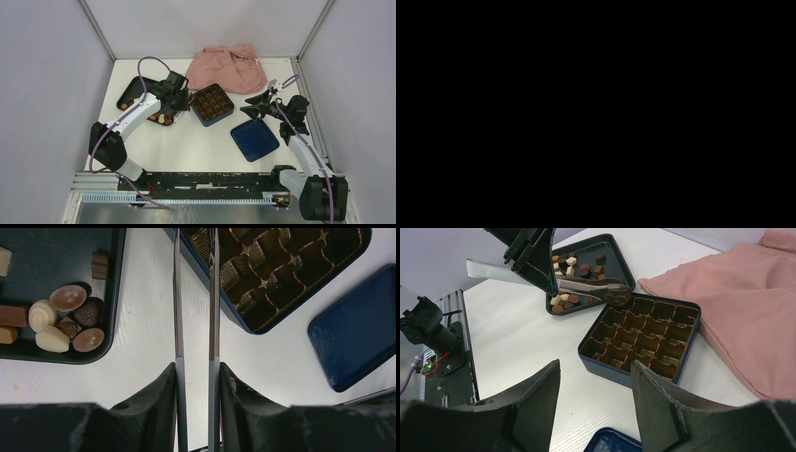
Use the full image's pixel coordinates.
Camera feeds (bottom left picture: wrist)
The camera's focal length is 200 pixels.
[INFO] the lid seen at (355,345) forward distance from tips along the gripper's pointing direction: 5.7 inches
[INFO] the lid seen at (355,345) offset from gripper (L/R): right by 11.3 inches
